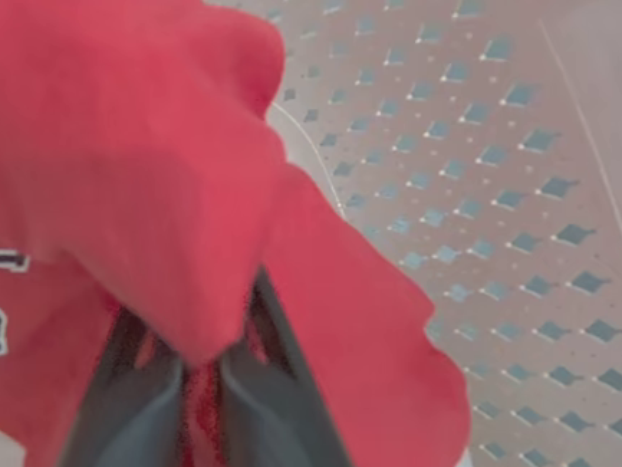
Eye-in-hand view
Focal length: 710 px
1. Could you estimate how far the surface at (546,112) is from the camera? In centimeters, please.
roughly 15.8 cm
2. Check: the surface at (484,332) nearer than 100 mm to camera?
no
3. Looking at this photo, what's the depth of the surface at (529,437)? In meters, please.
roughly 0.191 m
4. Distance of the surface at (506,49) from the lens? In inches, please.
roughly 6.2 in
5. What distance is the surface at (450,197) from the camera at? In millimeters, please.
roughly 190 mm
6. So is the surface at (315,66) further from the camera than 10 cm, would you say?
yes
